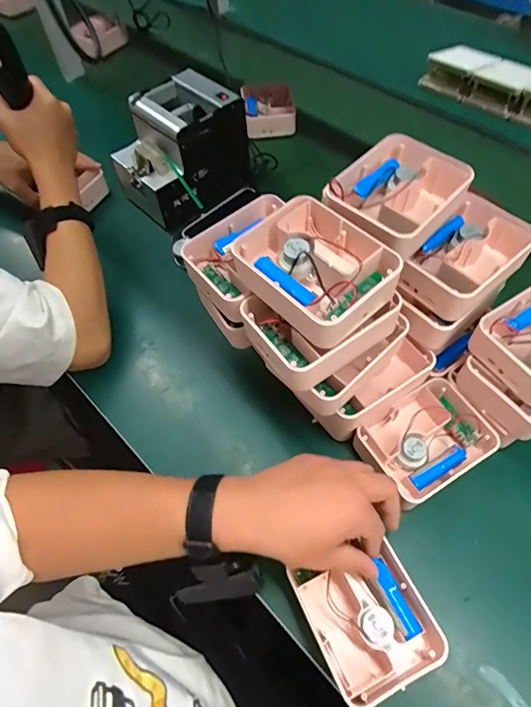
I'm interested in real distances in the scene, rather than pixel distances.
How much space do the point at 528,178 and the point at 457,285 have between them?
56.1 centimetres

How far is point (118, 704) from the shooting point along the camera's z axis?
308 millimetres

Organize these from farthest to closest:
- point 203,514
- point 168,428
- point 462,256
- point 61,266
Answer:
point 61,266
point 168,428
point 462,256
point 203,514

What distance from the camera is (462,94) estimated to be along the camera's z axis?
0.86 meters

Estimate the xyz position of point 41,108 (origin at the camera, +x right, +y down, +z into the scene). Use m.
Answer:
(-0.279, -0.306, 0.540)

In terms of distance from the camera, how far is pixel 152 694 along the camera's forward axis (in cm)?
34.4

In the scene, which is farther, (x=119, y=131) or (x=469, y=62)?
(x=119, y=131)

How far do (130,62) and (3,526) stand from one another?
3.522 ft

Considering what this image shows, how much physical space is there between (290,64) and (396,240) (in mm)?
831

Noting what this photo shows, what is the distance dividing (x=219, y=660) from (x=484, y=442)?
0.40 m

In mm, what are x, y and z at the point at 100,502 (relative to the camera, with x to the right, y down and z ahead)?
(-146, 132, 384)

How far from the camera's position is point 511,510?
530mm

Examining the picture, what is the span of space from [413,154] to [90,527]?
0.48m

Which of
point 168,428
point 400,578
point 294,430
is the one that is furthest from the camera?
point 294,430

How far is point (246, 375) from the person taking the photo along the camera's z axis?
66.3cm

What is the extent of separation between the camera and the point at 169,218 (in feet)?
2.26

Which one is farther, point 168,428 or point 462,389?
point 168,428

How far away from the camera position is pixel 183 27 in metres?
1.05

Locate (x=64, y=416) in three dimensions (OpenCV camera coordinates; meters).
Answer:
(-0.316, 0.099, 0.680)

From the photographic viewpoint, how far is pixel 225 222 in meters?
0.46

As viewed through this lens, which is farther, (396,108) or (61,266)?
(396,108)

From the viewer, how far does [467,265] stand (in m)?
0.46

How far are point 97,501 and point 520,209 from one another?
896 mm
